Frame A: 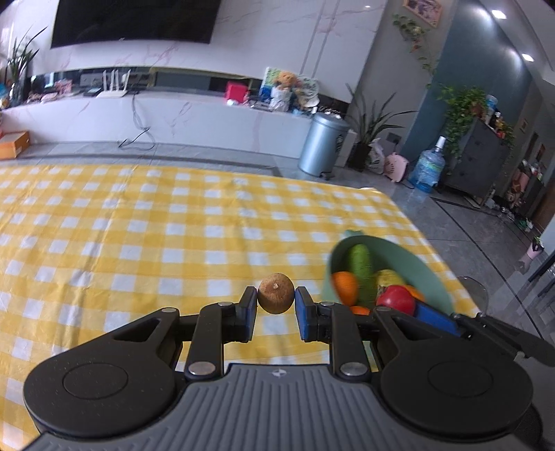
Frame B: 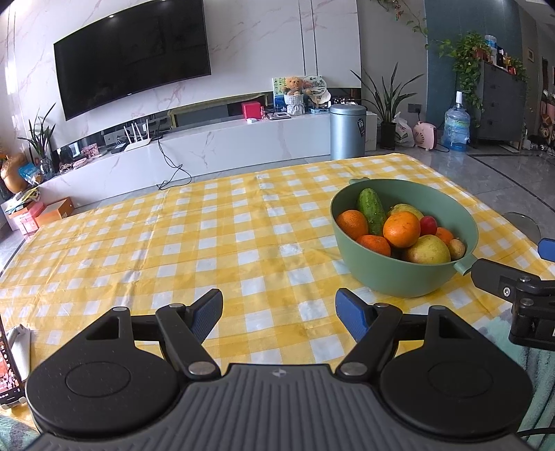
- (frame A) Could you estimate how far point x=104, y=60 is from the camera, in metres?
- The depth is 1.2 meters.
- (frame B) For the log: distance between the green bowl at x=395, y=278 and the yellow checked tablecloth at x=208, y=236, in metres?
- approx 0.3 meters
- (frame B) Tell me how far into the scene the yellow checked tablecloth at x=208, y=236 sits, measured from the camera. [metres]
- The camera is 0.4 meters from the yellow checked tablecloth at x=208, y=236.
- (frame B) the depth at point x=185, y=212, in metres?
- Depth: 0.5 meters.
